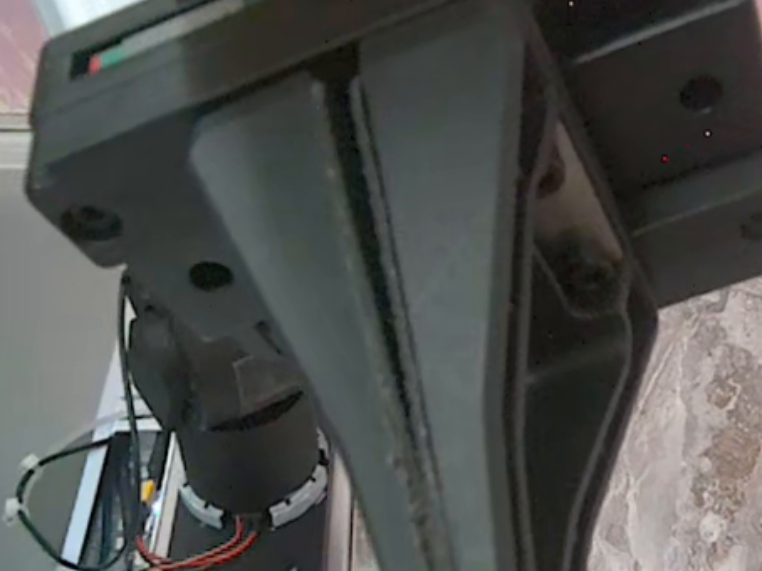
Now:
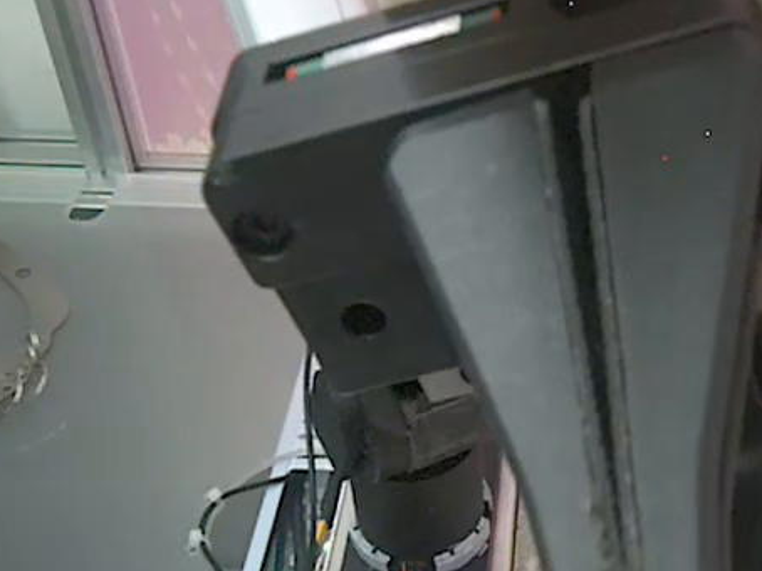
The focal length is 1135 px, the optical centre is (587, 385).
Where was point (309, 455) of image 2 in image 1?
[132, 417]
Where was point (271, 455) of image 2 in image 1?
[91, 419]
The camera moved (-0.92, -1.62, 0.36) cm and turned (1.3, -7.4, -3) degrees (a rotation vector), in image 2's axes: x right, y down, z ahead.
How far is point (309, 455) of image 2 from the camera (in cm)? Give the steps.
In image 1: (132, 417)
Lens distortion: small
Corrected for the turn = (132, 417) rotated by (-1.3, 7.4, 3) degrees = (293, 422)
Shift in y = 422 − 455 = -33 px
Pixels from centre = 422 − 385 = 37 px
Depth = (focal length × move down − pixels from centre × move ahead) / shift = (1135 × (-1.62) − 37 × 0.36) / (-33) = (-1838.7 − 13.32) / (-33) = -1852.02 / (-33) = 56.1 cm
